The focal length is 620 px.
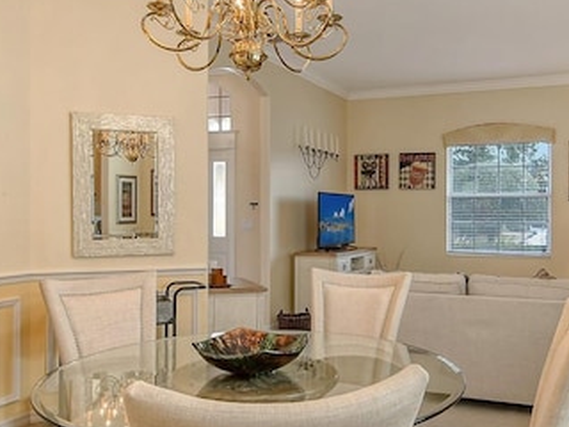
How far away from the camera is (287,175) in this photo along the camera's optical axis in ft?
21.9

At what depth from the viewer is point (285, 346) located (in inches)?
88.0

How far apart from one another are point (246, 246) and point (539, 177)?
11.7 feet

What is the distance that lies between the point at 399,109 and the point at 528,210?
2.07 metres

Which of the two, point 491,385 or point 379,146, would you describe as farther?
point 379,146

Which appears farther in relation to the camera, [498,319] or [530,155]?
[530,155]

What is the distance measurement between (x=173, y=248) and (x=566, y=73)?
5.29 metres

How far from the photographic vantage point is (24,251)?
362cm

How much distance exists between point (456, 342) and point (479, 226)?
3980 millimetres

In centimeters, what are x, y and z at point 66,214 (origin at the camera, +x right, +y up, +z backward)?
(-127, 0, -376)

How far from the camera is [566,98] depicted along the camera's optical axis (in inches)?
278

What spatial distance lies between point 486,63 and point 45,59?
4613 mm

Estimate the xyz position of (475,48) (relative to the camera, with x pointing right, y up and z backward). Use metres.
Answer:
(1.87, 1.61, -5.96)

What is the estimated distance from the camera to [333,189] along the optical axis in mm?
7917

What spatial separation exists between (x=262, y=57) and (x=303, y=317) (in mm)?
4164

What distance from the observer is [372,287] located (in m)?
3.00

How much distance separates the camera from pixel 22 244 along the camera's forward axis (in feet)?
11.8

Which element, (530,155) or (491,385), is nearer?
(491,385)

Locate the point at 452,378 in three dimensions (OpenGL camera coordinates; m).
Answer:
(0.58, -0.57, -2.12)

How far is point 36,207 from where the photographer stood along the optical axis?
368 centimetres

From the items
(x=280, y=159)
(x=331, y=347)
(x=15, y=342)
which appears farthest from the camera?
(x=280, y=159)

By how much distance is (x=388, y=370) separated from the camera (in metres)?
2.16

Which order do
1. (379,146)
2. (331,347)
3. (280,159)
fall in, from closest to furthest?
(331,347), (280,159), (379,146)
